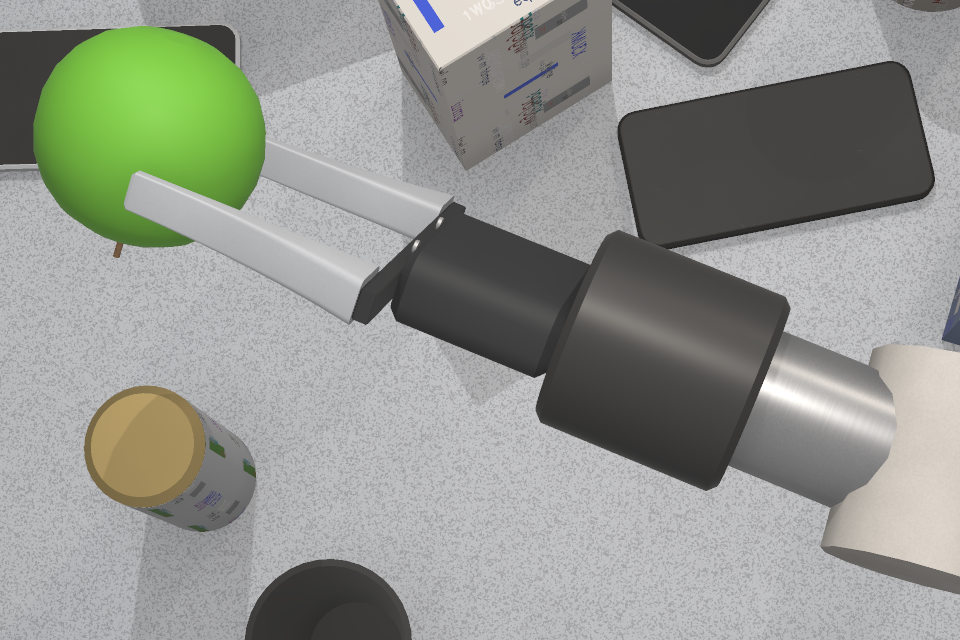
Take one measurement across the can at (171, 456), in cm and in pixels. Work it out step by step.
True span ≈ 5.2 cm
Opposite edges: (148, 514), (193, 405)
Span in the image = √((193 − 148)² + (514 − 405)²) = 118 px
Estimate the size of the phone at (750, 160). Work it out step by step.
True span ≈ 14.9 cm
Opposite edges: (628, 185), (922, 126)
Span in the image = √((922 − 628)² + (185 − 126)²) = 300 px
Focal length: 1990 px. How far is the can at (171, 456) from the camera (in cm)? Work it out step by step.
Depth = focal length × true span ÷ span in the image = 1990 × 5.2 ÷ 118 = 87.7 cm
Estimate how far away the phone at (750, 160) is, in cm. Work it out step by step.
Depth = focal length × true span ÷ span in the image = 1990 × 14.9 ÷ 300 = 98.8 cm
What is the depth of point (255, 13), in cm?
103.1
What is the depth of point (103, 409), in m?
0.861
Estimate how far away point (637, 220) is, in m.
0.990
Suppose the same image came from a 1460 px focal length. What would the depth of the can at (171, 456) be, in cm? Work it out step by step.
Depth = focal length × true span ÷ span in the image = 1460 × 5.2 ÷ 118 = 64.3 cm
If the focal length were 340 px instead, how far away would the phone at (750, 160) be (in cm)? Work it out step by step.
Depth = focal length × true span ÷ span in the image = 340 × 14.9 ÷ 300 = 16.9 cm
